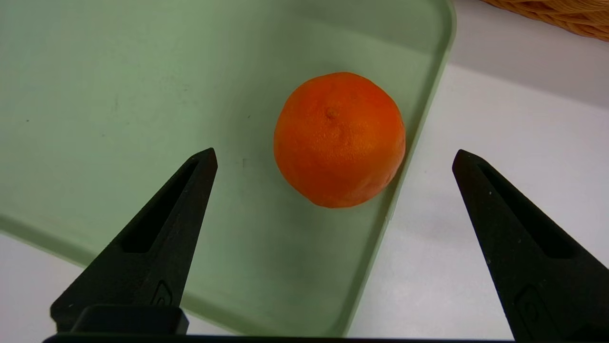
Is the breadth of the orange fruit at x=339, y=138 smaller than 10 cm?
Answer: Yes
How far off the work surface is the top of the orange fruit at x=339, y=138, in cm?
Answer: 7.7 cm
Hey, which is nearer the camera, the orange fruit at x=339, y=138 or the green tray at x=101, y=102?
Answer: The orange fruit
